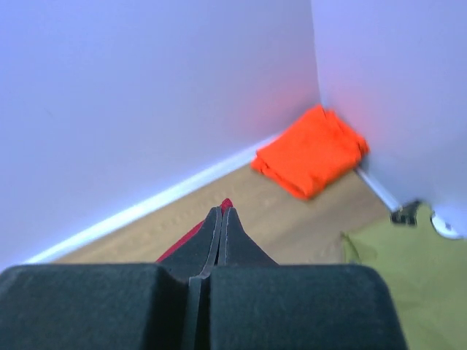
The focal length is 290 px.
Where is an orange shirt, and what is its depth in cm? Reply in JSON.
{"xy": [310, 149], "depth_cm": 66.6}
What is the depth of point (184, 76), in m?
0.569
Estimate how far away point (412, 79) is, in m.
0.409
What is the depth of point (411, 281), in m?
0.414
